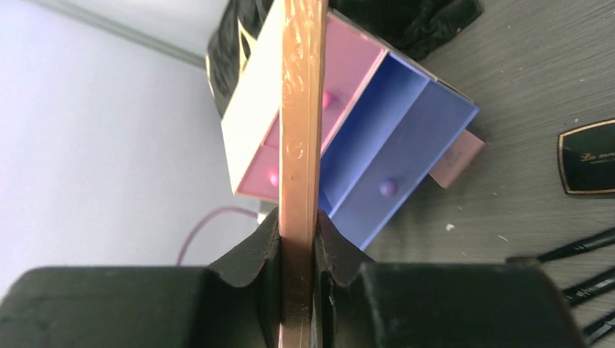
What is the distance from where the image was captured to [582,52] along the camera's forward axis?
0.312 metres

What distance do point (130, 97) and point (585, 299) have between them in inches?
37.41

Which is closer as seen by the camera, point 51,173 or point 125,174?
point 51,173

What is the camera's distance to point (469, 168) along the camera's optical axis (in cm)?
38.9

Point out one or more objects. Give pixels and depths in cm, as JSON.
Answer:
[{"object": "black compact", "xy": [587, 155], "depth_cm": 27.7}]

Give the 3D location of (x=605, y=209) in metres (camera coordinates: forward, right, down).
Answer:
(0.274, 0.266, 0.027)

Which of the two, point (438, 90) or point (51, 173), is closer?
point (438, 90)

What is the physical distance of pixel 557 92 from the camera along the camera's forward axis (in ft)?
1.062

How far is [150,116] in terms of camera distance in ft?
2.767

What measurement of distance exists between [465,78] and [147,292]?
475mm

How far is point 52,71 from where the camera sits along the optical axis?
2.422ft

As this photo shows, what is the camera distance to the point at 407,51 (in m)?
0.486

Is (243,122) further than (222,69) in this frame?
No

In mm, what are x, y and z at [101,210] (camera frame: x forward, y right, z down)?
(744, -483, 78)

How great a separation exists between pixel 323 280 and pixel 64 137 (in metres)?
0.878

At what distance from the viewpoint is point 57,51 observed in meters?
0.750

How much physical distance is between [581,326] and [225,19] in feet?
2.349

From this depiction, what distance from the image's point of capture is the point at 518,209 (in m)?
0.333
